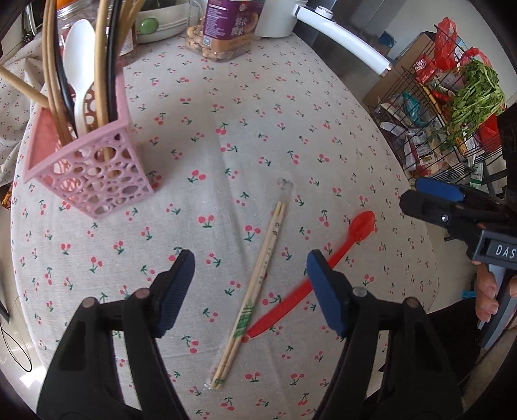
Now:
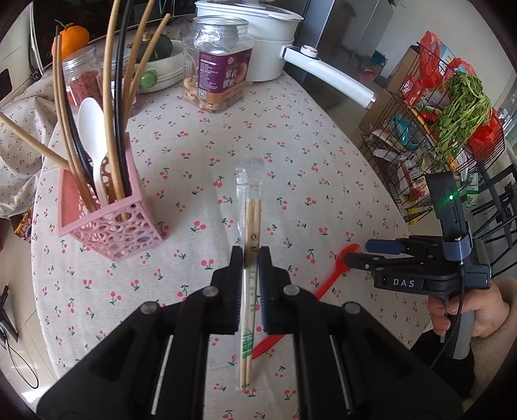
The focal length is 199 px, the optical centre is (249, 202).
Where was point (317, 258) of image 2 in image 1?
[331, 222]
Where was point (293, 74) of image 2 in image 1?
[303, 36]
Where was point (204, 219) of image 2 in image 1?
[203, 168]
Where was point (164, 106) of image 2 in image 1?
[164, 55]
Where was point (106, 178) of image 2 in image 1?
[90, 119]
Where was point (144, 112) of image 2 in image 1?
[141, 60]
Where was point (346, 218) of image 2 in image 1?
[360, 181]
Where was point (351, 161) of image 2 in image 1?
[363, 125]
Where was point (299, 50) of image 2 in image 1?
[314, 10]
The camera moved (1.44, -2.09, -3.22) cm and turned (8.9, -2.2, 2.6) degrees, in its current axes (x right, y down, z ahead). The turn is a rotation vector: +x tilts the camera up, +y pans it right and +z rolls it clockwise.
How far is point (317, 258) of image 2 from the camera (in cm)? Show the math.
Same point in image 1: (331, 222)
Lens distortion: small
Without the rotation = (331, 222) rotated by (-8.9, 2.2, -2.6) degrees = (344, 250)
Disparity in x = 344 - 317 = 27 px
Pixels from centre = 344 - 249 = 95 px
Depth = (focal length · move right - pixels from centre · move ahead) / disparity = (199 · 1.44 - 95 · (-3.22)) / 27 = (286.56 - (-305.9)) / 27 = 592.46 / 27 = 21.9 cm
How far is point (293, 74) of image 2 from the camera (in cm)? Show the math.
Same point in image 1: (303, 36)
Lens distortion: too large to triangulate
Estimated depth ≈ 50.5 cm
